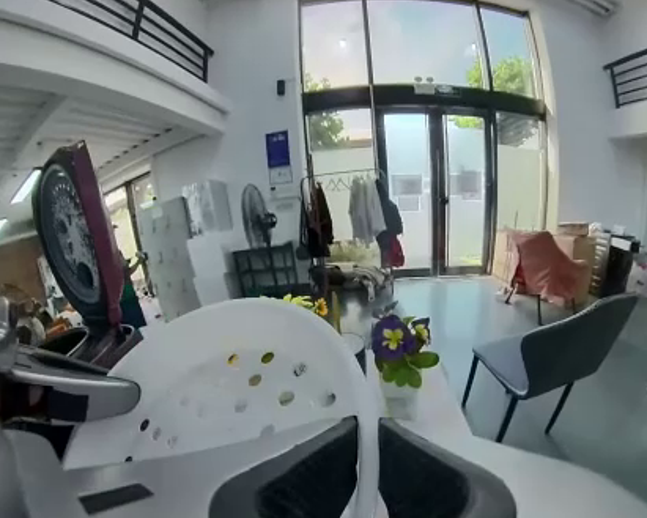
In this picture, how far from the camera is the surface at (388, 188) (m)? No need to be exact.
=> 3.2 m
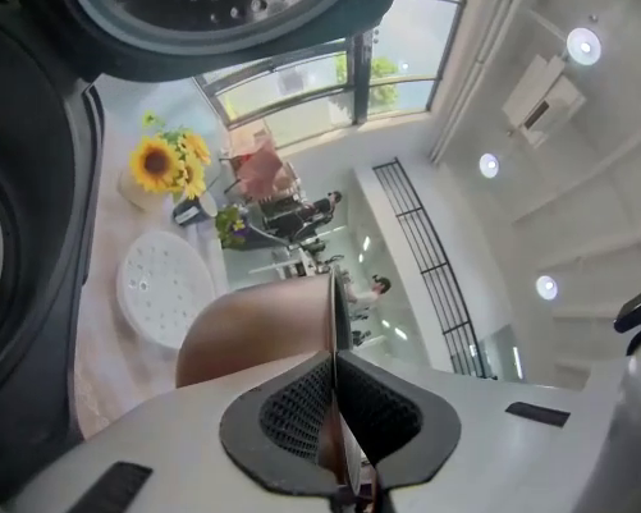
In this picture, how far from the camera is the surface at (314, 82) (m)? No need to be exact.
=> 2.6 m
